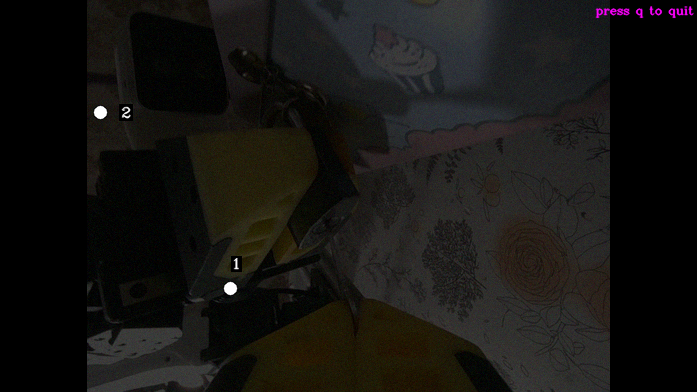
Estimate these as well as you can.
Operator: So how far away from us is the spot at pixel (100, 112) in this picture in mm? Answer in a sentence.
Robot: The spot at pixel (100, 112) lies at roughly 546 mm from the camera.
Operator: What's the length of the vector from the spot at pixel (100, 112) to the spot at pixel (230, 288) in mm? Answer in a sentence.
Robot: The real-world distance between the spot at pixel (100, 112) and the spot at pixel (230, 288) is approximately 595 mm.
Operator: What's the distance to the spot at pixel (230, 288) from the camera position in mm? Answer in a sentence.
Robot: The camera is separated from the spot at pixel (230, 288) by 130 mm.
